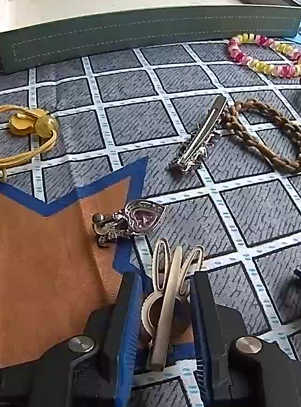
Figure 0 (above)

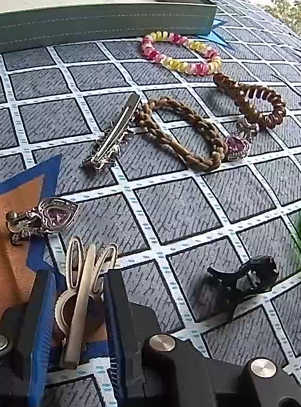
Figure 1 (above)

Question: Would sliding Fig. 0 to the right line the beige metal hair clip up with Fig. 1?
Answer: no

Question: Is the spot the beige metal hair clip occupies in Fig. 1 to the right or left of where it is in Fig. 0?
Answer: left

